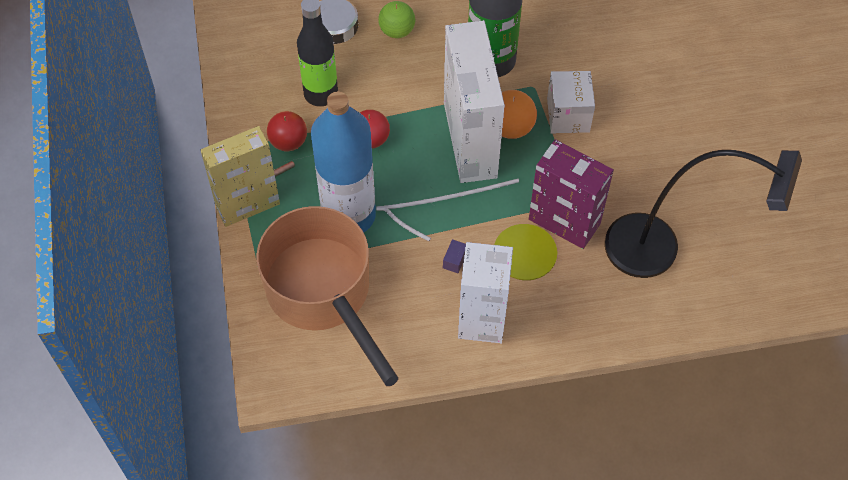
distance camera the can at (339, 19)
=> Roughly 7.2 feet
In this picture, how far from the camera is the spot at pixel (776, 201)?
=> Roughly 5.6 feet
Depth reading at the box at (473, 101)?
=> Roughly 6.2 feet
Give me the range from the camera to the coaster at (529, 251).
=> Roughly 6.6 feet
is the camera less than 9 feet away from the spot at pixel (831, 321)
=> Yes
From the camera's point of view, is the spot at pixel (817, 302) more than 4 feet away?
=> Yes
